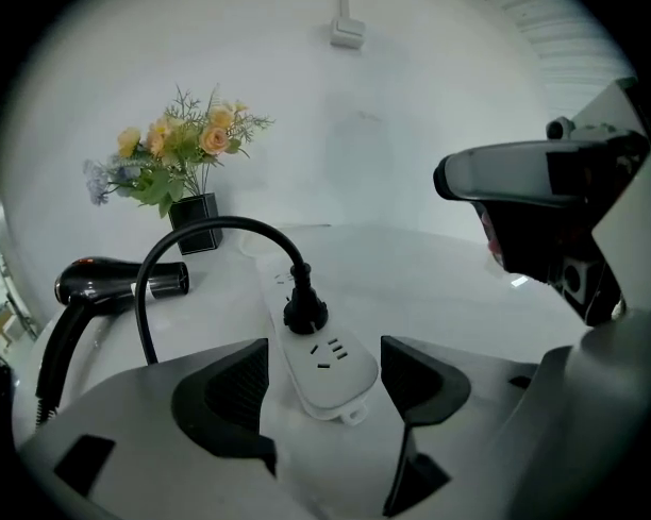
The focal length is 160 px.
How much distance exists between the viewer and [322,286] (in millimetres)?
233

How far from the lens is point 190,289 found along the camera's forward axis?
0.207 meters

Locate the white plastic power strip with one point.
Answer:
[324,367]

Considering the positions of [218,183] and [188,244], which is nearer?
[188,244]

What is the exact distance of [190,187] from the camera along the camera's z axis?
0.822ft

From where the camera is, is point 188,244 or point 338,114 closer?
point 188,244

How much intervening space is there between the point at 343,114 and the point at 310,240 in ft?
1.206

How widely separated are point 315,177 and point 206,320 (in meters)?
0.418

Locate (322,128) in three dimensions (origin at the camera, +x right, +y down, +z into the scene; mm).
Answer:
(-8, -357, 364)

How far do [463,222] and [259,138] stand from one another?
70.0 centimetres

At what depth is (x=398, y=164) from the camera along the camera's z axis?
1.465 feet

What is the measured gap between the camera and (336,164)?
41.6 centimetres

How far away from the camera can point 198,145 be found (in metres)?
0.160

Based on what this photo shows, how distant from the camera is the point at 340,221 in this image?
0.497 metres

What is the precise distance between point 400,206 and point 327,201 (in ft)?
0.855

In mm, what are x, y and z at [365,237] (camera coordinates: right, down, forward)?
(106, -60, 418)

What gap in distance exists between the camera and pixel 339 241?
0.383 metres

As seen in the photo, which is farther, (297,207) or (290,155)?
(297,207)
